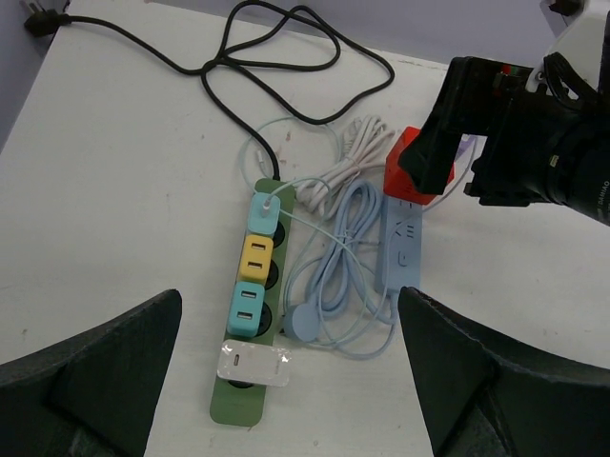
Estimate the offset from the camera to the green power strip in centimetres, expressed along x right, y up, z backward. -6.3, -15.1, -32.0
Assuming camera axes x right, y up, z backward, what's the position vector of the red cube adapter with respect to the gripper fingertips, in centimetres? 10.8, 7.6, -27.6
